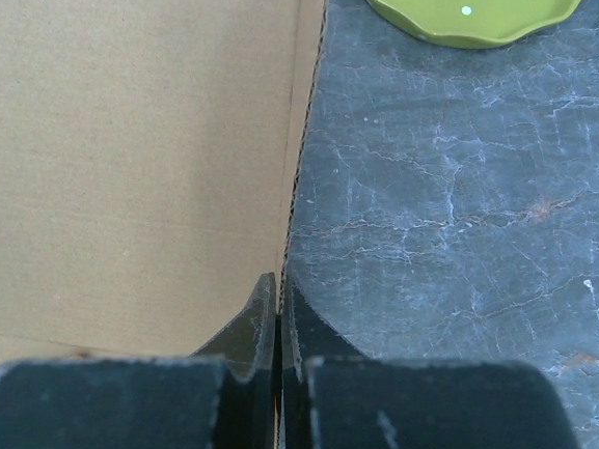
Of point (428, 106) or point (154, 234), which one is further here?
point (428, 106)

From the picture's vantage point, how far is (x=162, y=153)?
237 millimetres

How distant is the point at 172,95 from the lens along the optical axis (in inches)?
9.37

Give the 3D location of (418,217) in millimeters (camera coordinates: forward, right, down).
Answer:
(278, 81, -5)

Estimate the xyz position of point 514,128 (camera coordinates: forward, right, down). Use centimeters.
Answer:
(29.3, 15.3, -6.9)

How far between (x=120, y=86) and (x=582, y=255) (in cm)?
31.5

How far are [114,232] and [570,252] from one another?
0.961 ft

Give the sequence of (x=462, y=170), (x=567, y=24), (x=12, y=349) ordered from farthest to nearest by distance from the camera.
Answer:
(x=567, y=24) → (x=462, y=170) → (x=12, y=349)

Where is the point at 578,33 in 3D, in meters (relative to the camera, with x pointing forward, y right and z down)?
(0.310, 0.209, -0.143)

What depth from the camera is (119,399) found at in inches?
1.23

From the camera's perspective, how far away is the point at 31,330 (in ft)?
0.762

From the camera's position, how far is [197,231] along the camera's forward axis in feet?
0.775

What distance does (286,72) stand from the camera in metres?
0.243

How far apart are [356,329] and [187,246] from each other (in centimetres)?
11.9

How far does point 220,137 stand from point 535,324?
0.231m

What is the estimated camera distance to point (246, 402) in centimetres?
4.5

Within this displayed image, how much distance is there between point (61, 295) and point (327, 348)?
21.1 centimetres

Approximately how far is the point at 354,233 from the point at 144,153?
142 mm

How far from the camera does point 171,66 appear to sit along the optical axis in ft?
0.785

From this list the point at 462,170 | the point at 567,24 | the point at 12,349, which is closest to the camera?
the point at 12,349

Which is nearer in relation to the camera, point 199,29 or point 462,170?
point 199,29

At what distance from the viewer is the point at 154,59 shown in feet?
0.785
